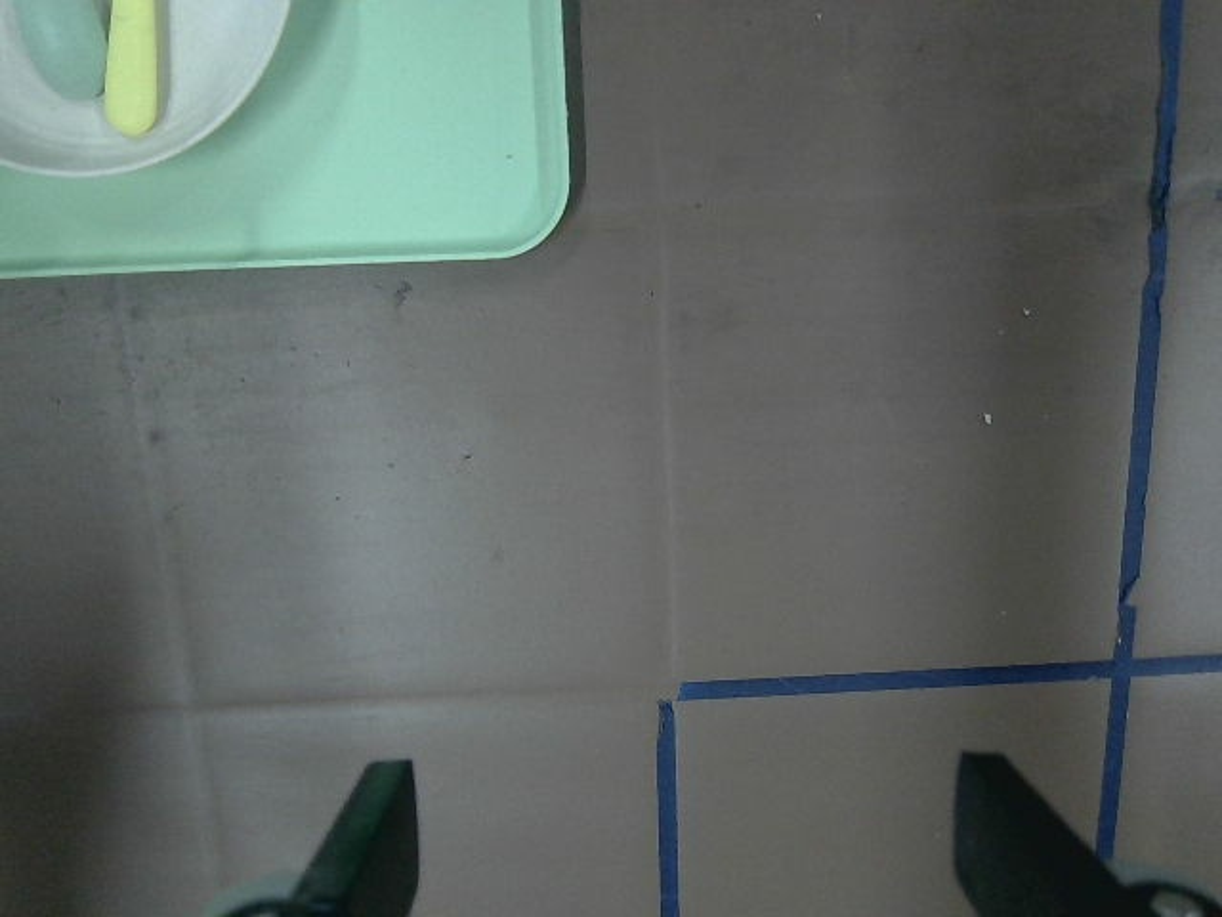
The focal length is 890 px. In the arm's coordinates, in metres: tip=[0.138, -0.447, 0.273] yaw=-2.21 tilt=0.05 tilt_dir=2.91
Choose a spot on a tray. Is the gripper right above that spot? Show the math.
Tray: pixel (401, 134)
Where the gripper would land: (633, 497)
Offset right in the picture ≈ -0.100 m
Offset up in the picture ≈ 0.168 m
Picture right, in the arm's axes = (cos(yaw), sin(yaw)) = (cos(-2.21), sin(-2.21)) = (-0.597, -0.803)
Picture up, in the arm's axes = (-sin(yaw), cos(yaw)) = (0.803, -0.597)
Move = offset right × picture right + offset up × picture up = -0.100 × (-0.597, -0.803) + 0.168 × (0.803, -0.597) = (0.195, -0.020) m
Target = tip + move = (0.138, -0.447) + (0.195, -0.020) = (0.333, -0.467) m
Length of the move = √(0.195² + (-0.020)²) = 0.196 m
Lined up (within 0.02 m)? 0.196 ≥ 0.02, so no
